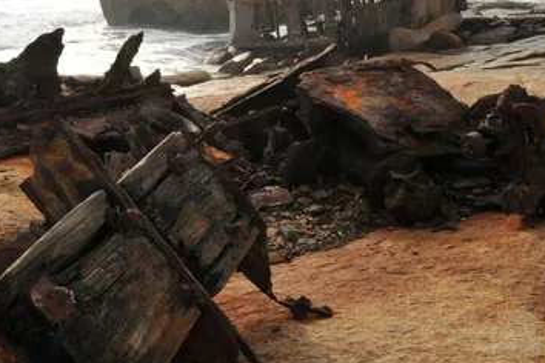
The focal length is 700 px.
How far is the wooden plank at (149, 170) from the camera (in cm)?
273.8
